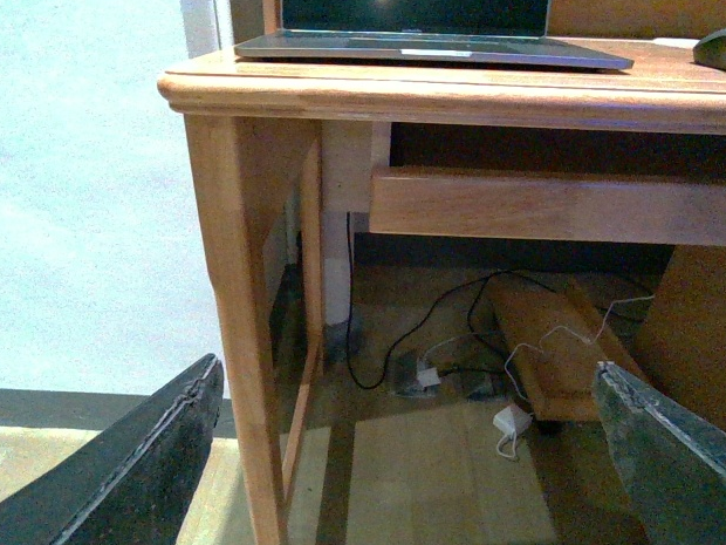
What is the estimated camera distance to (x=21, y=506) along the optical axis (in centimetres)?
6.0

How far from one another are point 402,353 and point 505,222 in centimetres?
85.9

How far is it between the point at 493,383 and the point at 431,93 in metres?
0.917

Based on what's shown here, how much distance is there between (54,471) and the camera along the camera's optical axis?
0.217ft

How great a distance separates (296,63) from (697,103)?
0.864 feet

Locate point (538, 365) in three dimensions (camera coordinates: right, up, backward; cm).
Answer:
(39.6, -20.9, -104.9)

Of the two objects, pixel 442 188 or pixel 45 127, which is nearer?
pixel 442 188

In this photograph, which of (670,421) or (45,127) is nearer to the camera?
(670,421)

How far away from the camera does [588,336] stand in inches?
45.08

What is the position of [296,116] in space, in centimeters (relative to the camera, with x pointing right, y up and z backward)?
(-4.2, 10.0, -30.0)

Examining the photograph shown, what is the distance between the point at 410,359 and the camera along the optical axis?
114.6 centimetres

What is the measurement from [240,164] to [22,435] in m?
0.864

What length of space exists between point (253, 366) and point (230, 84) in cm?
25.6

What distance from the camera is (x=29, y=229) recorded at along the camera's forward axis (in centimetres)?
67.9

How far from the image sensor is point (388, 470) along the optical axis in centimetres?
88.5

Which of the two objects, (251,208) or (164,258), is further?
(164,258)

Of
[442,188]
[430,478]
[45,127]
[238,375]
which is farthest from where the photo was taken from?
[430,478]

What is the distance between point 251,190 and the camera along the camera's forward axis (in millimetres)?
365

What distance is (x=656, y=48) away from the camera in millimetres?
555

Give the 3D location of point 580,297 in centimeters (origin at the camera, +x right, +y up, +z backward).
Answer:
(59.1, -6.7, -126.3)

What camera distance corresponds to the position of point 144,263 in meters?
0.704

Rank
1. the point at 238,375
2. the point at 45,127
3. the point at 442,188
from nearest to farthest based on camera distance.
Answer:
1. the point at 442,188
2. the point at 238,375
3. the point at 45,127
